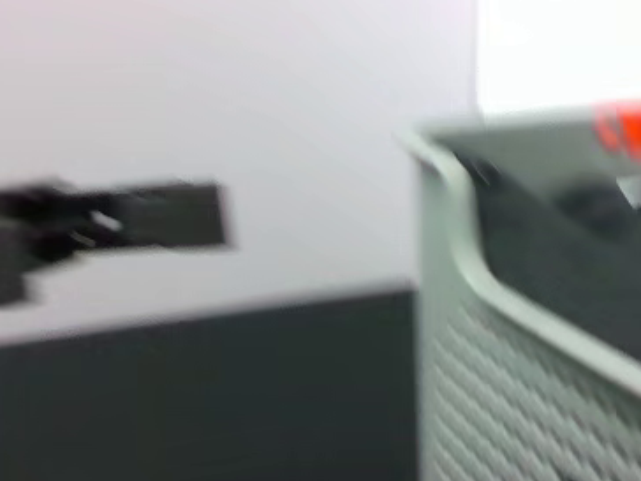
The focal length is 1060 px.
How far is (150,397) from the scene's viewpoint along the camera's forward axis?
2.219ft

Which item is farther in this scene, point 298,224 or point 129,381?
point 298,224

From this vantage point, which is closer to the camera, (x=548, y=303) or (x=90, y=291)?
(x=548, y=303)

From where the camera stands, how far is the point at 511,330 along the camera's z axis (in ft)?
1.19

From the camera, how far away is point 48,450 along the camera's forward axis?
0.61 metres

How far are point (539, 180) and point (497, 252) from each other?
0.413 ft

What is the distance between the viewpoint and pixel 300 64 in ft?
2.64

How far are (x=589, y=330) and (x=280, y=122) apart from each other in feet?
1.65

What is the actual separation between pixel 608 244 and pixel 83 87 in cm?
46.3

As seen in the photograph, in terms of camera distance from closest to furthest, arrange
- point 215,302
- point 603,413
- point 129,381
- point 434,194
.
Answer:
point 603,413
point 434,194
point 129,381
point 215,302

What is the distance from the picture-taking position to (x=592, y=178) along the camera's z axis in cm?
50.4

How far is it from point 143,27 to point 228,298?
0.21 metres

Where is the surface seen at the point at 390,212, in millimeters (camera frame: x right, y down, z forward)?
(57, -23, 876)

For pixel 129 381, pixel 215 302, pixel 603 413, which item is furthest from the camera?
pixel 215 302

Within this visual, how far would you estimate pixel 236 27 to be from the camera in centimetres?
77.3

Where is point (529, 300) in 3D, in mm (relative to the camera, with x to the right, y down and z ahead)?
(71, 20, 357)

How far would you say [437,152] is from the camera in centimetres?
40.5

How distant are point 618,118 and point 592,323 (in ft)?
0.69

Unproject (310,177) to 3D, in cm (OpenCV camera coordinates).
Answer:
(-0.8, -4.9, 83.3)

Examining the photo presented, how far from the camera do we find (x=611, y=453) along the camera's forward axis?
0.32m

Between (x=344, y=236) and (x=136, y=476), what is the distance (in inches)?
13.12

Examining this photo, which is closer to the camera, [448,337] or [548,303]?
[548,303]

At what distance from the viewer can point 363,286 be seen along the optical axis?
88.4 centimetres
